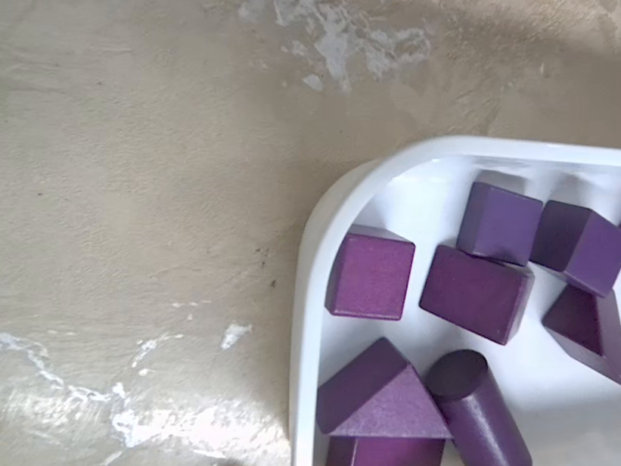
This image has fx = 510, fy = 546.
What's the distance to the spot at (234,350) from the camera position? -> Looks like 21.2 cm.
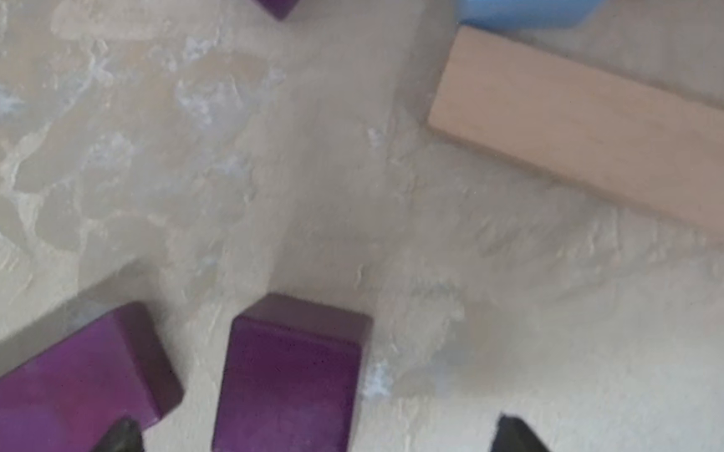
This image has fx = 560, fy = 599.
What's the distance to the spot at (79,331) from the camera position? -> Looks like 16.2 cm.
